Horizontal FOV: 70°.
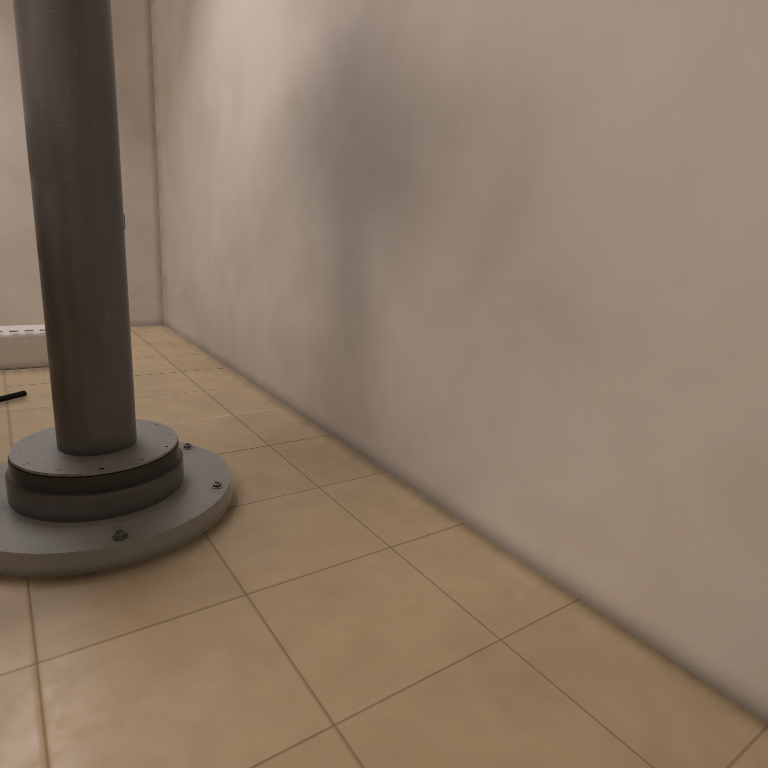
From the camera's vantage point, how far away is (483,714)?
724mm

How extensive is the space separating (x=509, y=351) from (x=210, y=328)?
1824 mm

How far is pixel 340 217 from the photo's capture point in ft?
4.94

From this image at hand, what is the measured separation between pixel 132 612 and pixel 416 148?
105.8 cm

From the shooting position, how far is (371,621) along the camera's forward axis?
0.88m

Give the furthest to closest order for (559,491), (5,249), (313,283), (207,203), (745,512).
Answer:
(5,249) → (207,203) → (313,283) → (559,491) → (745,512)

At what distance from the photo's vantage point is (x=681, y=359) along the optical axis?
78.6cm

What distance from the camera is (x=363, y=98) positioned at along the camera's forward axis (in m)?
1.36

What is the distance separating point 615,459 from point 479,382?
1.060ft

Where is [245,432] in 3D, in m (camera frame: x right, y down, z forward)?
(-0.417, 0.146, 1.654)

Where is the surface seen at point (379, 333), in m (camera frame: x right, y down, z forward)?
(-0.012, -0.129, 1.408)

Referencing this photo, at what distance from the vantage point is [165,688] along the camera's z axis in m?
0.73

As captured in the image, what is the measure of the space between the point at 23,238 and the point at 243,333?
1.46 metres

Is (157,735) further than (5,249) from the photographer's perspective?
No

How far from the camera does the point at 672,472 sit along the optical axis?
0.81 m

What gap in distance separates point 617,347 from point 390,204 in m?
0.68

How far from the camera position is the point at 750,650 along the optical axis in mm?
749

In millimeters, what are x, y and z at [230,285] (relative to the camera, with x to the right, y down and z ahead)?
(-632, -406, 2265)

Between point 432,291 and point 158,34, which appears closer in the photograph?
point 432,291

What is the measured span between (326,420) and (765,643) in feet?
3.94

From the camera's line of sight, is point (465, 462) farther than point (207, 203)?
No

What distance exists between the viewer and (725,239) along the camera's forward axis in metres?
0.72

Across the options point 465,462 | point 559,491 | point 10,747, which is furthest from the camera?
point 465,462
